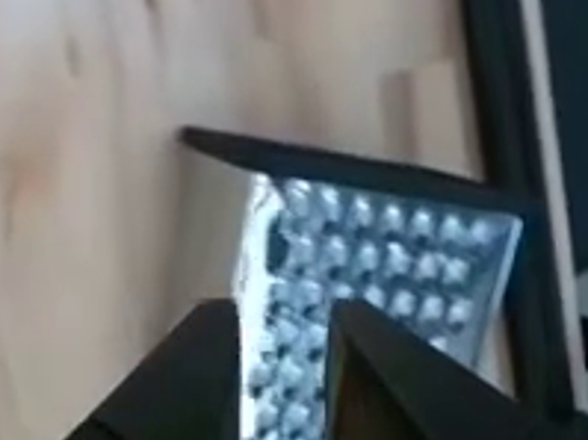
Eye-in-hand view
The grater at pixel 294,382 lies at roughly 36 centimeters from the camera.
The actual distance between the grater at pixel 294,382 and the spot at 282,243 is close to 5 centimeters.
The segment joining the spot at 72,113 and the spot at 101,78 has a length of 2 centimeters.
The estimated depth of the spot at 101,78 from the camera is 38 centimeters.
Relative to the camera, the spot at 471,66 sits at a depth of 46 centimeters.
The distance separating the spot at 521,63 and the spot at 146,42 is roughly 18 centimeters.
